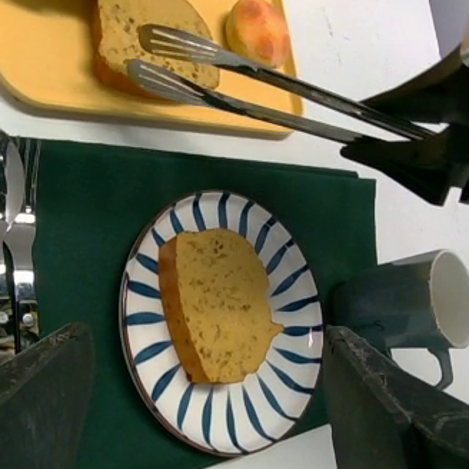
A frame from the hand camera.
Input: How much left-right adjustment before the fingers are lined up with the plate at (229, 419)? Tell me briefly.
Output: Around 7mm right.
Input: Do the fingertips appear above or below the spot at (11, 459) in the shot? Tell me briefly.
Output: In the shot, the fingertips are above the spot at (11, 459).
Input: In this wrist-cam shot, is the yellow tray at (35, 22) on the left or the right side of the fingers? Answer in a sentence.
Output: That's left.
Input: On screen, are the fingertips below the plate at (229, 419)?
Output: No.
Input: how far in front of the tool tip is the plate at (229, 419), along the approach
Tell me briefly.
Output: Roughly 101mm ahead of the tips.
